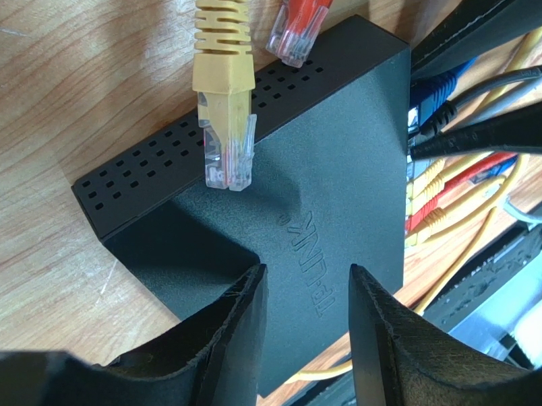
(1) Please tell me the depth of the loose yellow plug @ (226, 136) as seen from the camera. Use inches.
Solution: 4
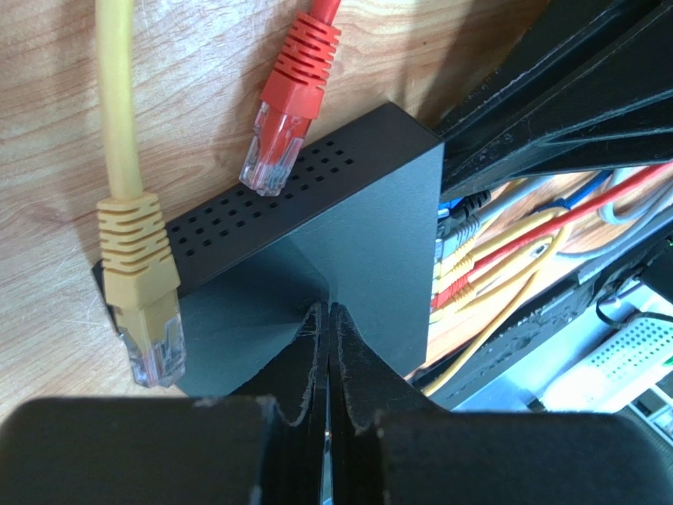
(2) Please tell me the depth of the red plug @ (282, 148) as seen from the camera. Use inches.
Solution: 5
